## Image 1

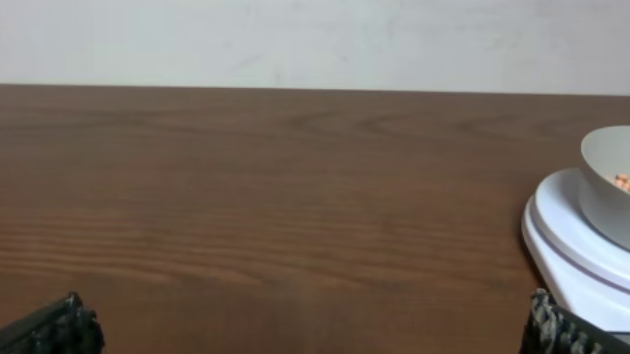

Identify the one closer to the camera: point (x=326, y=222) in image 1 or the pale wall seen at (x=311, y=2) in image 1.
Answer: point (x=326, y=222) in image 1
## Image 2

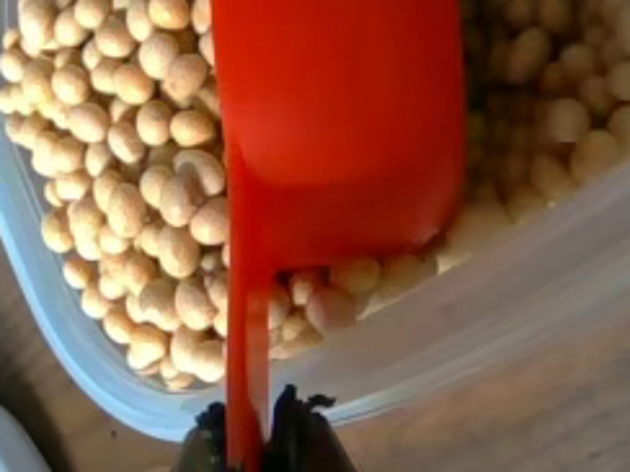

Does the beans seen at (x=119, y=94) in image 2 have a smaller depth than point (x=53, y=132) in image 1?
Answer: yep
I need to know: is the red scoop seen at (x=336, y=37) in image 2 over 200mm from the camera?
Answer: nope
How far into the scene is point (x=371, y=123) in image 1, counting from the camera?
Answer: approx. 531mm
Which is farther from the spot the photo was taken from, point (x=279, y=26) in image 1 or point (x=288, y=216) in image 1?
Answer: point (x=279, y=26) in image 1
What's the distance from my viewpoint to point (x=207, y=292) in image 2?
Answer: approx. 137mm
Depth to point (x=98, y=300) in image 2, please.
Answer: approx. 147mm
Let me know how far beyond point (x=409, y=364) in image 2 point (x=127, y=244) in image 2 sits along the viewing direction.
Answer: approx. 34mm
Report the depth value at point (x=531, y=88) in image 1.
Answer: approx. 608mm
